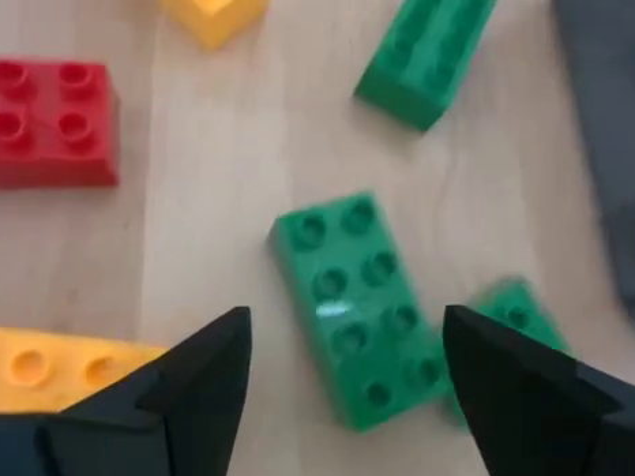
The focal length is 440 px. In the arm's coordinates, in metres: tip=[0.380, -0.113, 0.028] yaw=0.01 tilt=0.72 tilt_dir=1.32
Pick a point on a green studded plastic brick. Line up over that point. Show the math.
Green studded plastic brick: pixel (357, 307)
Where the gripper would land: (334, 330)
Offset right in the picture ≈ 0.006 m
Offset up in the picture ≈ 0.006 m
Picture right, in the arm's axes = (cos(yaw), sin(yaw)) = (cos(0.01), sin(0.01)) = (1.000, 0.010)
Picture up, in the arm's axes = (-sin(yaw), cos(yaw)) = (-0.010, 1.000)
Move = offset right * picture right + offset up * picture up = 0.006 * (1.000, 0.010) + 0.006 * (-0.010, 1.000) = (0.006, 0.006) m
New position = tip + move = (0.380, -0.113) + (0.006, 0.006) = (0.386, -0.107) m
Distance to move = sqrt(0.006^2 + 0.006^2) = 0.008 m
Lined up before moving (within 0.02 m)? 0.008 < 0.02, so yes
